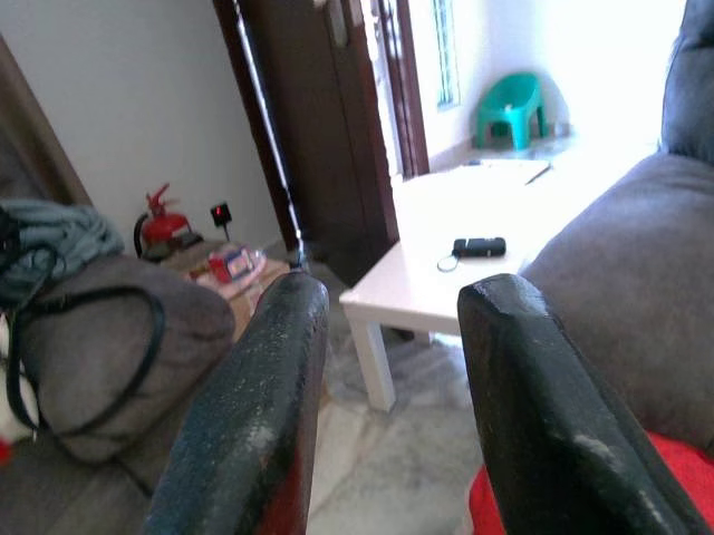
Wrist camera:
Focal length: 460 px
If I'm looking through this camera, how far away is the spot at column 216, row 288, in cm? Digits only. 97
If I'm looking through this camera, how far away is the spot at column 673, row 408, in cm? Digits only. 41
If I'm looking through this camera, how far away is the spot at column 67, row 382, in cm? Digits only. 59
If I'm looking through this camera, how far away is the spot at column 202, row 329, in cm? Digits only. 64
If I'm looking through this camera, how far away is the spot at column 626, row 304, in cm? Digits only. 46
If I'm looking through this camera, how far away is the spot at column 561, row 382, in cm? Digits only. 6
